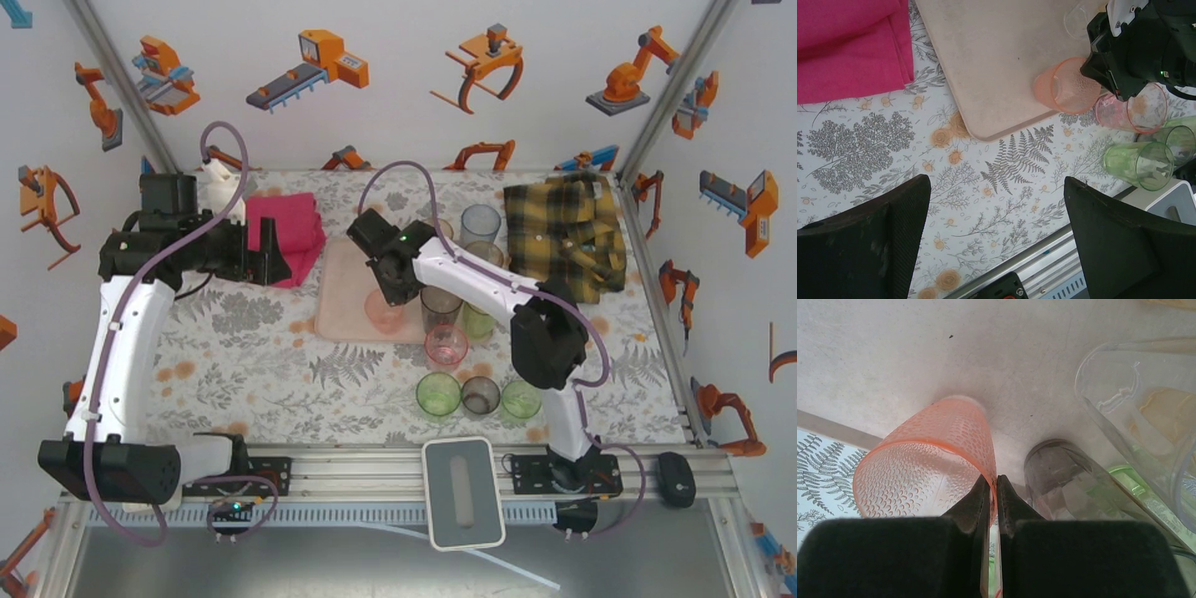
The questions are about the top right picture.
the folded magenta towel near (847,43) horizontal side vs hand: Left
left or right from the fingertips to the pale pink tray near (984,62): Left
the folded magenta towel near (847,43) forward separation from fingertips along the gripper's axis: 23.2 cm
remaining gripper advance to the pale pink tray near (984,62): 28.3 cm
